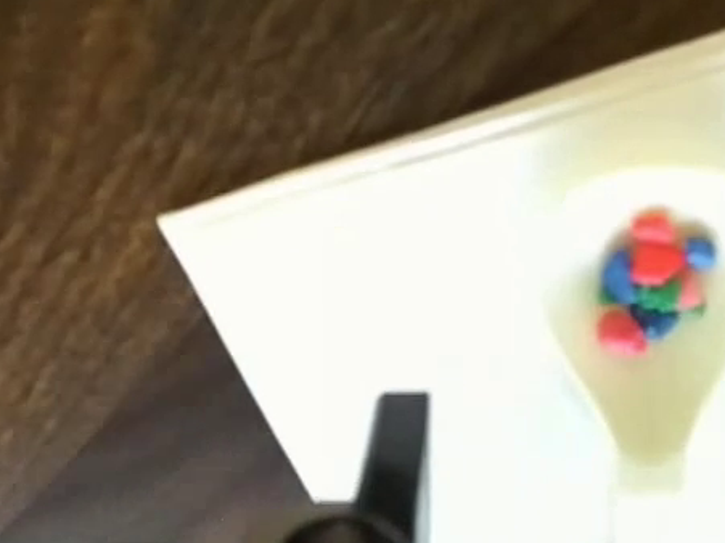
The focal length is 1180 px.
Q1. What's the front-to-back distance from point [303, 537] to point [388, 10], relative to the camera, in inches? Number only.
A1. 2.0

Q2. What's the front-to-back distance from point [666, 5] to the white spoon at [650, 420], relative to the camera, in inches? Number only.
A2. 1.1

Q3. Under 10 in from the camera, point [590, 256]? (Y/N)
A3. Y.

